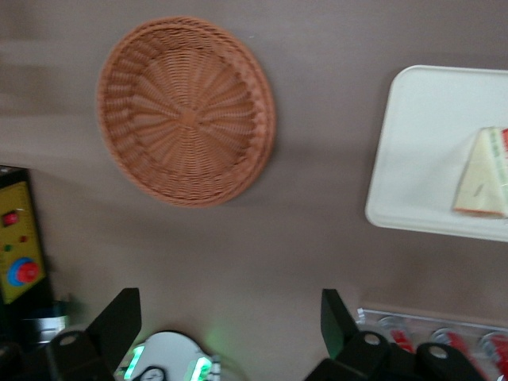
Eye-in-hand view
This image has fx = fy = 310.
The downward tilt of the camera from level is 69 degrees.
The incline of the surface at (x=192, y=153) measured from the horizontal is 1 degree.
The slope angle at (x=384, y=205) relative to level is 0 degrees.
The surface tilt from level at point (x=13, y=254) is 89 degrees.
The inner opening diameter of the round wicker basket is 273 mm.
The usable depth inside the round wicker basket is 49 mm.
